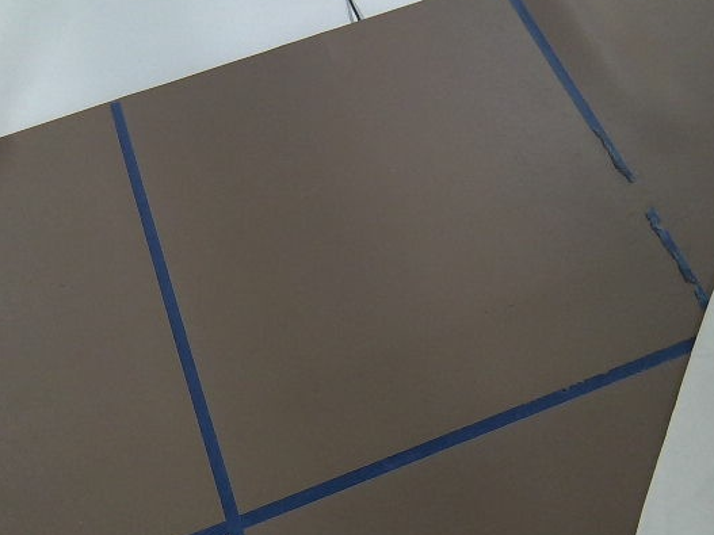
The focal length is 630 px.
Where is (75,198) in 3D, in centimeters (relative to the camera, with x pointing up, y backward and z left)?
(6.1, -55.7, 25.0)

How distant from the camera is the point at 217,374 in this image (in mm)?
493

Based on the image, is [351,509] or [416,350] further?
[416,350]

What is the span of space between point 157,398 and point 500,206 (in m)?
0.324

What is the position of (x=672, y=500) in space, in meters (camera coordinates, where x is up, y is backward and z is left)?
(-0.167, -0.450, -0.226)

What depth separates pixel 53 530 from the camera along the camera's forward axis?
0.450 meters

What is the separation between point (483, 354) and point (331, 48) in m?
0.328

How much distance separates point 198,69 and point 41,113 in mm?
184

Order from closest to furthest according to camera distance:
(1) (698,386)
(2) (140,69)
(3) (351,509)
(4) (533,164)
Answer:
(3) (351,509), (1) (698,386), (4) (533,164), (2) (140,69)

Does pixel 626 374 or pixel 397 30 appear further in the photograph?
pixel 397 30

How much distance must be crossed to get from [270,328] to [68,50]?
0.479 m

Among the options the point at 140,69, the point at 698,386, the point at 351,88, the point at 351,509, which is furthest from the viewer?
the point at 140,69

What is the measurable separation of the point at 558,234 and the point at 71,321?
41.1cm

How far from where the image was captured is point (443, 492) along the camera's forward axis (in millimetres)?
455

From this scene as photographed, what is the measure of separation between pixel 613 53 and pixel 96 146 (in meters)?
0.489

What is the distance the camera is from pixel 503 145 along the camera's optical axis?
56.7cm

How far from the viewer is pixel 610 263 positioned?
52.2 centimetres

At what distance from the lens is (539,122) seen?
57.6 centimetres

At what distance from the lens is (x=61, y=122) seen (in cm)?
59.0

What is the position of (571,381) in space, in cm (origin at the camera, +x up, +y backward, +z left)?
(-8.8, -48.5, -16.4)

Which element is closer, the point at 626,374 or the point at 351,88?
the point at 626,374

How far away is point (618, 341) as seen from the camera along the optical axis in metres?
0.496

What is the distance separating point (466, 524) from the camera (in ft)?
1.464
